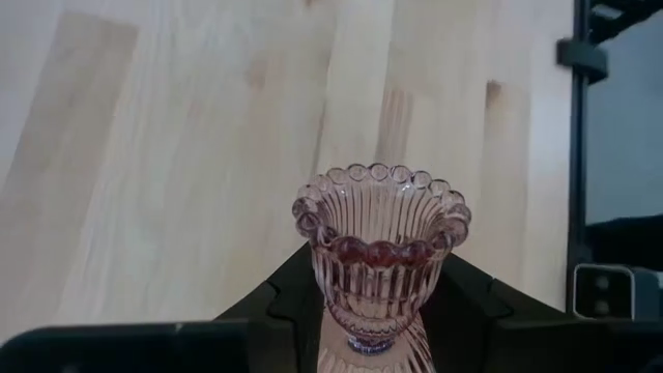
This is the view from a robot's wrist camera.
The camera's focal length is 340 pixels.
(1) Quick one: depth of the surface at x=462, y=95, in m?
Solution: approx. 0.289m
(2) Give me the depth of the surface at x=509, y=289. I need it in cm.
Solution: approx. 6.9cm
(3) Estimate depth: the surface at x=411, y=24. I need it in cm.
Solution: approx. 28.8cm
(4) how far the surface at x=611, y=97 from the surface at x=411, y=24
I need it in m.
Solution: approx. 0.214m
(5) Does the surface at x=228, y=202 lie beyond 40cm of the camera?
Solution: nope
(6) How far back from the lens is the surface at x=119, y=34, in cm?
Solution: approx. 23.5cm
